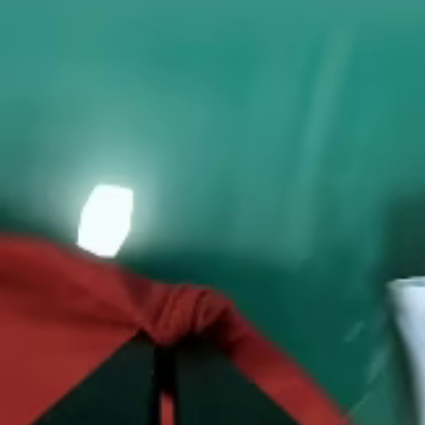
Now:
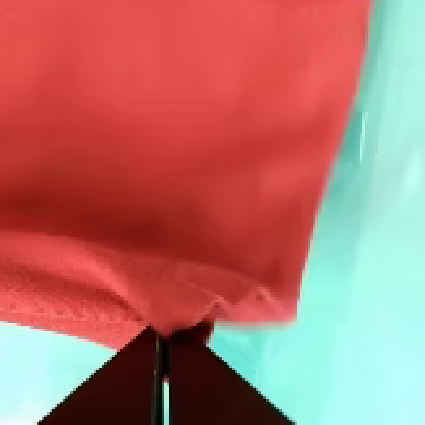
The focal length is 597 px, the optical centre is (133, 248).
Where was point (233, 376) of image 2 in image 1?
on the gripper
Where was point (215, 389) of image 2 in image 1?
on the gripper
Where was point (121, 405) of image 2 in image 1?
on the gripper
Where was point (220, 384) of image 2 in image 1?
on the gripper
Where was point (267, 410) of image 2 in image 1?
on the gripper
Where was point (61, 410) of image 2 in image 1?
on the gripper
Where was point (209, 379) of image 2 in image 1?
on the gripper
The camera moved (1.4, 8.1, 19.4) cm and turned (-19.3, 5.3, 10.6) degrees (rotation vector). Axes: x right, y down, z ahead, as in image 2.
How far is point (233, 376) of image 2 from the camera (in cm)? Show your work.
Same point in image 1: it moves with the camera, so can't triangulate
Estimated depth ~ 13.1 cm
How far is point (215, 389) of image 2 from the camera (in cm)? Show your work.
Same point in image 1: it moves with the camera, so can't triangulate
Estimated depth ~ 12.4 cm
